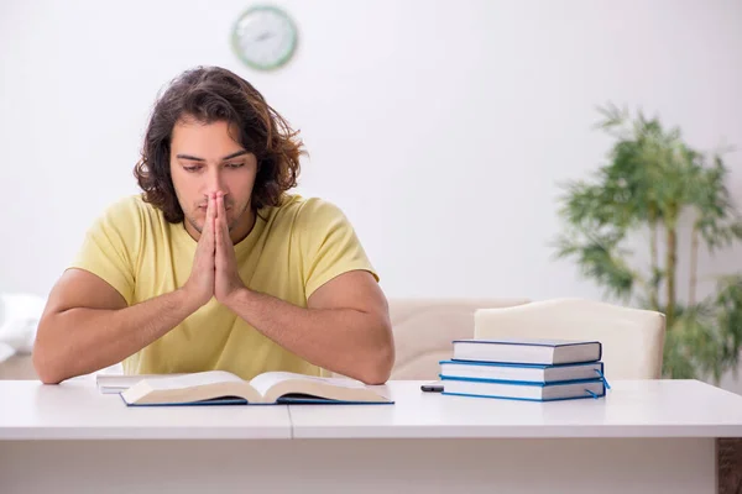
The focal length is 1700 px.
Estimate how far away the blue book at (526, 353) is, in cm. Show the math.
Endpoints: (453, 351), (602, 353)
Physical size ≈ 27.5 cm
Size in the image = sqrt((602 - 453)^2 + (353 - 351)^2) = 149 px
Distance from the camera = focal length * physical size / size in the image = 1700 * 27.5 / 149 = 313.8 cm
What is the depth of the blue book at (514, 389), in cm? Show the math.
Endpoints: (443, 389), (606, 390)
Physical size ≈ 29.9 cm
Size in the image = sqrt((606 - 443)^2 + (390 - 389)^2) = 163 px
Distance from the camera = focal length * physical size / size in the image = 1700 * 29.9 / 163 = 311.8 cm
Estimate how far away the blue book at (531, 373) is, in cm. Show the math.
Endpoints: (440, 371), (603, 373)
Physical size ≈ 30.0 cm
Size in the image = sqrt((603 - 440)^2 + (373 - 371)^2) = 163 px
Distance from the camera = focal length * physical size / size in the image = 1700 * 30.0 / 163 = 312.9 cm
